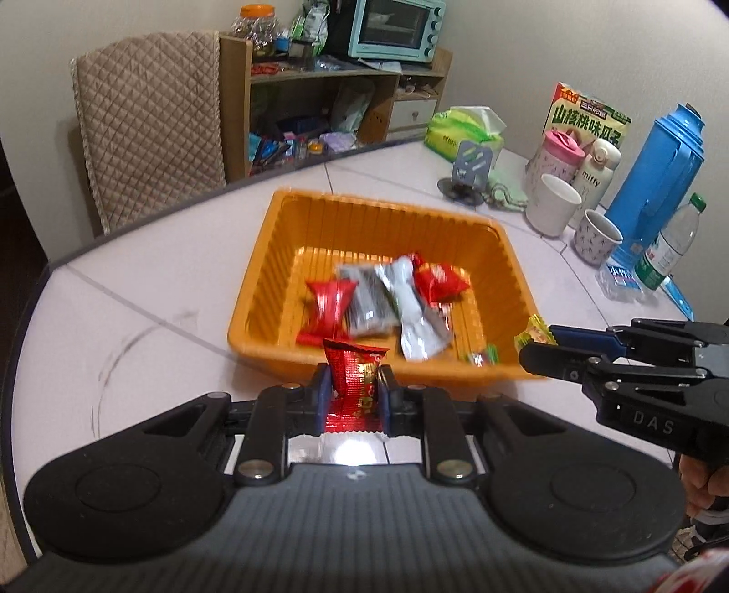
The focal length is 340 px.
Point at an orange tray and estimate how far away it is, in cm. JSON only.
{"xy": [310, 231], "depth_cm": 39.1}
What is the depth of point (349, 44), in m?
0.939
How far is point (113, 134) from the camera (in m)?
0.680
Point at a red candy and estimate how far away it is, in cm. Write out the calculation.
Location: (438, 283)
Opposite edges: (432, 265), (450, 300)
Size in the image = sqrt((450 - 432)**2 + (300 - 265)**2) = 39 px
Physical size ~ 4.4 cm
Depth = focal length * physical size / size in the image = 340 * 4.4 / 39 = 38.4 cm
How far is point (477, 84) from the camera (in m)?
1.138
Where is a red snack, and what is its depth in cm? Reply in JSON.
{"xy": [353, 410], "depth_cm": 14.4}
